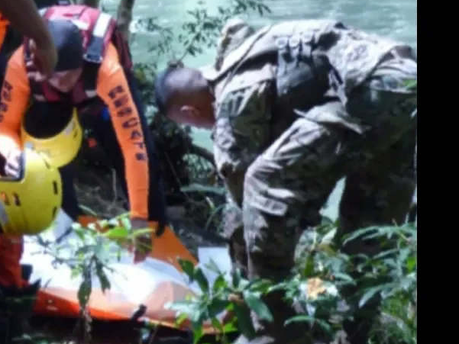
What is the maximum extent of the orange sleeve seen at (x=125, y=130)?
(1) 0.6 metres (2) 0.4 metres
=> (1)
